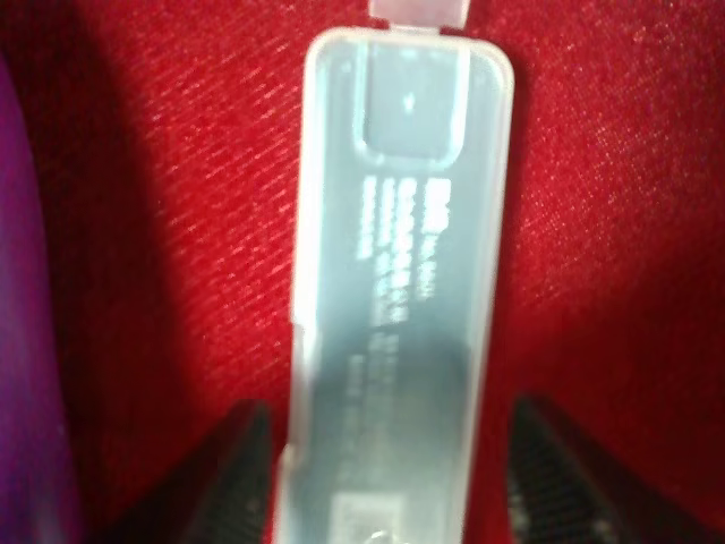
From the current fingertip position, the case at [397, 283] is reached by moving 0 inches right, 1 inch up and 0 inches forward.
